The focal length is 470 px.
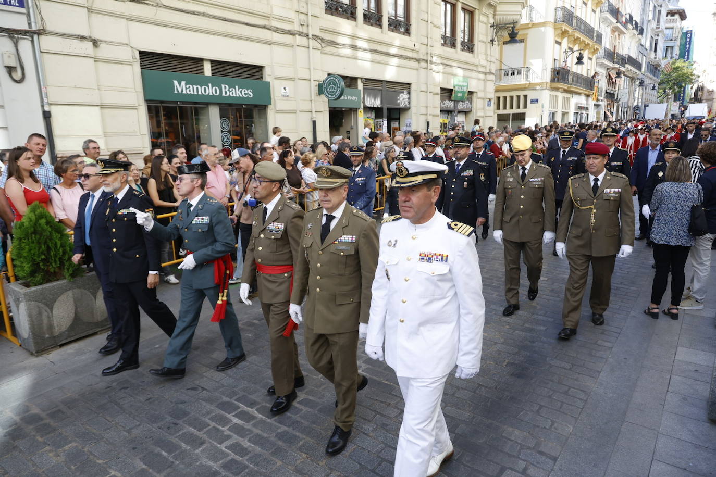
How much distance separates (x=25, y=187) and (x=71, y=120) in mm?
4625

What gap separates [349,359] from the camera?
3.59 metres

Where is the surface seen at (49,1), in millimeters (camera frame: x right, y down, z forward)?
(-6114, -4701, 9234)

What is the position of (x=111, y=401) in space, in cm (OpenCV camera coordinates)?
(-229, 152, 433)

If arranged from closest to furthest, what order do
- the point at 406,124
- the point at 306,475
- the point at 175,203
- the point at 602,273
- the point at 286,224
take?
the point at 306,475
the point at 286,224
the point at 602,273
the point at 175,203
the point at 406,124

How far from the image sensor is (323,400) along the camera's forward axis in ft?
14.0

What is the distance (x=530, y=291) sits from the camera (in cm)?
662

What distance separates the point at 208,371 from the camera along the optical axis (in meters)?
4.88

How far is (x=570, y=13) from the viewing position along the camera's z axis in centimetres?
3800

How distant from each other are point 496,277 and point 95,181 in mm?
5932

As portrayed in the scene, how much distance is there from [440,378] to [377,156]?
388 inches

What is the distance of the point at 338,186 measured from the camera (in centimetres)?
352

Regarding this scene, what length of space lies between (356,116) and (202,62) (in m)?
7.12

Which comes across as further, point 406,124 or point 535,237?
point 406,124

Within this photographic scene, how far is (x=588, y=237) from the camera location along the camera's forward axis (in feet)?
17.8

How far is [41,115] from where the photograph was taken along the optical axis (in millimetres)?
9414

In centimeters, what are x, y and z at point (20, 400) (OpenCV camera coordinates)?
(-319, 153, 441)

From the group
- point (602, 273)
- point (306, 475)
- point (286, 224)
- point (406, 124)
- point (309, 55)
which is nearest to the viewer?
point (306, 475)

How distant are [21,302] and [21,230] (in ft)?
2.60

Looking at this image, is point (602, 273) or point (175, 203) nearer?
point (602, 273)

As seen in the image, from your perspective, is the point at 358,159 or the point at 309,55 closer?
the point at 358,159

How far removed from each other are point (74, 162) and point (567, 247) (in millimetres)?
6470

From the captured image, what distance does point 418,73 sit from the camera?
21219mm
